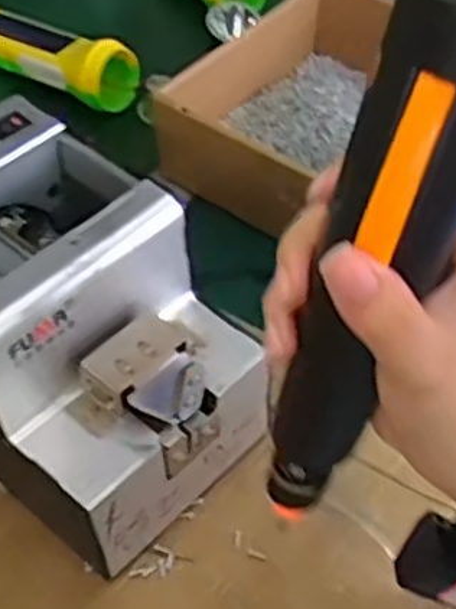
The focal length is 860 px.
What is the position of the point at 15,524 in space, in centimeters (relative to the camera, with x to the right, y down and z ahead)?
(-11.3, 11.8, 45.8)

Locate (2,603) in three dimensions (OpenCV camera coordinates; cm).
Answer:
(-11.5, 15.3, 43.3)

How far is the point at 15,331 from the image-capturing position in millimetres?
373

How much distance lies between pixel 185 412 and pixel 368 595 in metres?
0.134

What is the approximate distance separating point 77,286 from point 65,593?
6.44 inches

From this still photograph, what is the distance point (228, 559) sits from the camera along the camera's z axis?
44.3 cm

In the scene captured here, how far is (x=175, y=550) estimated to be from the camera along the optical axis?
44.8cm

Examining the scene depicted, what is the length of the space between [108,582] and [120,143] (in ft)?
1.345

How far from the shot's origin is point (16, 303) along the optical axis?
37.5 cm

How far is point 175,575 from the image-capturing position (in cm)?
43.8

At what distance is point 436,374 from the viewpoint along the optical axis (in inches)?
10.13

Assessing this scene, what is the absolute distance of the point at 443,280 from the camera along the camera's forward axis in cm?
27.2

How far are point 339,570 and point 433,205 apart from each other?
0.247 meters

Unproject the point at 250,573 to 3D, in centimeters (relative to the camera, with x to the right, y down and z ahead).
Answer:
(1.2, 14.0, 43.6)

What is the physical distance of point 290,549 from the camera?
443 mm

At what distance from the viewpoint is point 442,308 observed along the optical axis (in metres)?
0.273
